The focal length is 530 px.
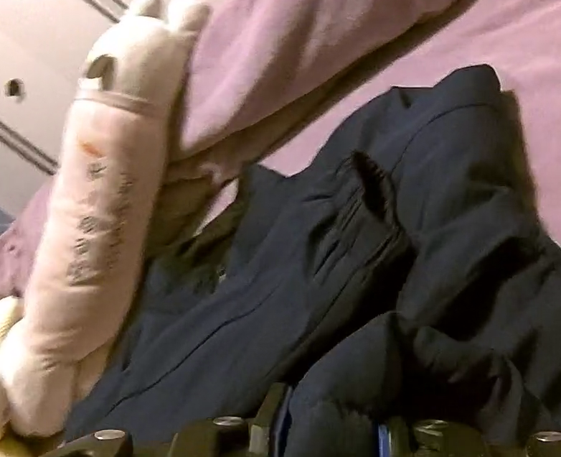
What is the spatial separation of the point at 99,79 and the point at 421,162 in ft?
1.598

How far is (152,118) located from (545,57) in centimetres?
46.9

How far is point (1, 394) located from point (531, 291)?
702mm

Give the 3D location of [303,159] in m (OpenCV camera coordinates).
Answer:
(0.023, -0.072, 0.551)

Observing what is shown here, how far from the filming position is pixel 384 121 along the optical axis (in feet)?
1.238

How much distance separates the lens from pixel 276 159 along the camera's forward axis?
1.995ft

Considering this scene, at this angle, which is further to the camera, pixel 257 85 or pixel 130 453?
pixel 257 85

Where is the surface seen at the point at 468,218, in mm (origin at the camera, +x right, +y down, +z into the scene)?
(89, -5, 244)

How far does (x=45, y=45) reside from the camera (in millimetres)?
2016

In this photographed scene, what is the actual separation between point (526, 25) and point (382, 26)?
0.544ft

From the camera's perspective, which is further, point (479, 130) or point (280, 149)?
point (280, 149)

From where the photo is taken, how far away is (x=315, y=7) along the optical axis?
510 millimetres

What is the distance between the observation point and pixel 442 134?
0.960 feet

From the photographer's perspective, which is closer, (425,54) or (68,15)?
(425,54)

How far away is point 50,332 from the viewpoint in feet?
2.164

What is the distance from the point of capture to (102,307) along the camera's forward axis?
0.668 metres

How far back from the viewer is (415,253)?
0.259 m

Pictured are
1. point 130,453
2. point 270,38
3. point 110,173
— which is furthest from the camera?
point 110,173

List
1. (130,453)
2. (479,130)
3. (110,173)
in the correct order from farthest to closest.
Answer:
(110,173) > (479,130) > (130,453)

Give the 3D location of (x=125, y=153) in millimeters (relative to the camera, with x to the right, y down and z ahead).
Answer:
(-192, -94, 638)

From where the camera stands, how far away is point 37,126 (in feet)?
7.299

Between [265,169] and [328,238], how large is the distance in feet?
0.742

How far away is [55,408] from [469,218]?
25.43 inches
